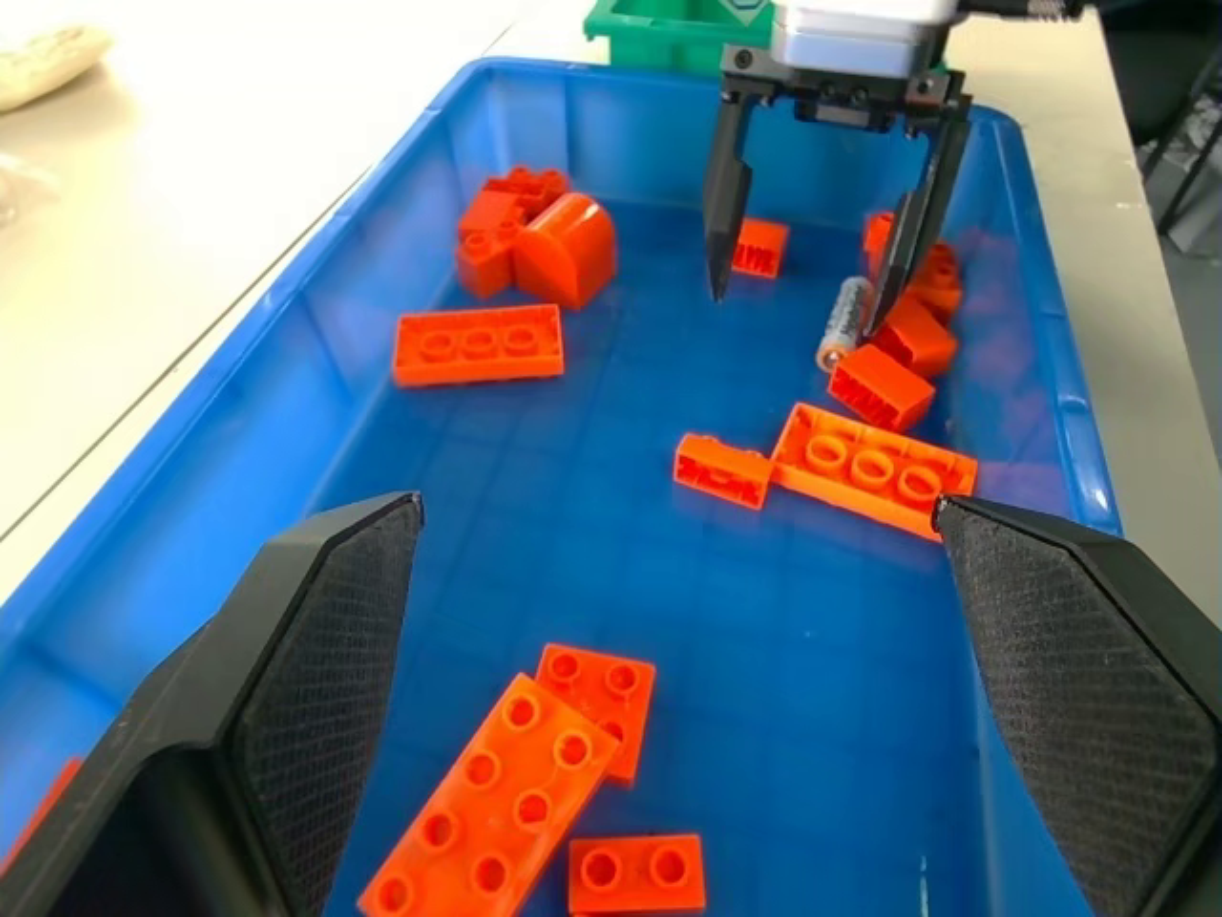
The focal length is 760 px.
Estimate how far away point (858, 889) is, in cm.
16.9
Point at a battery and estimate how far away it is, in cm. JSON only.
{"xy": [854, 300], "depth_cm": 27.6}
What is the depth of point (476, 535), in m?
0.233
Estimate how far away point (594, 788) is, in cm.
16.8
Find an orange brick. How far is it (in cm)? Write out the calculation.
Position in the image: (472, 854)
Edge pixels: (438, 789), (545, 865)
Apparent size = √((545 − 438)² + (865 − 789)²) = 131 px
True size ≈ 2.9 cm
Distance from the camera = focal length × true size ÷ apparent size = 760 × 2.9 ÷ 131 = 16.8 cm
